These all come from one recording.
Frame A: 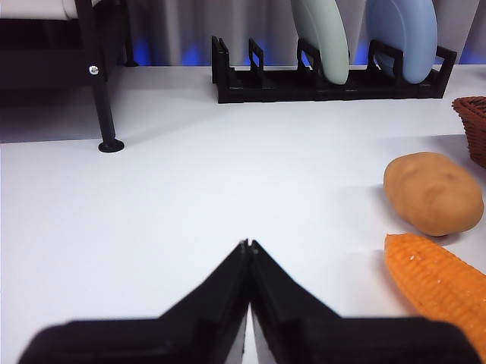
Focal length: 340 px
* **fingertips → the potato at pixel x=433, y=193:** 19.3 cm
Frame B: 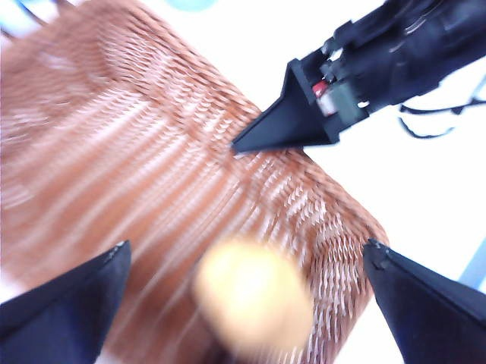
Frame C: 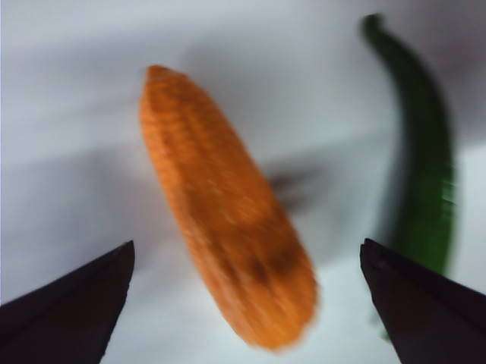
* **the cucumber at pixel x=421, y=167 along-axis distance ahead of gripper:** 6.6 cm
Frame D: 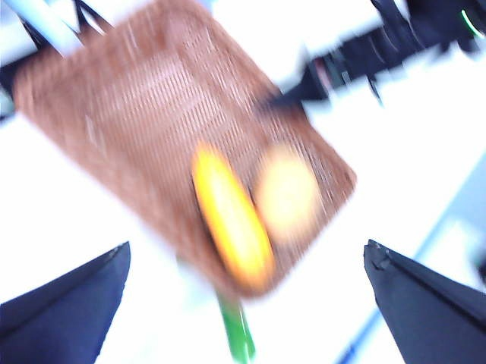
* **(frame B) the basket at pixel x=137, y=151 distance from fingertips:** 20.8 cm
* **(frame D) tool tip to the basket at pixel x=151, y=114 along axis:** 27.0 cm
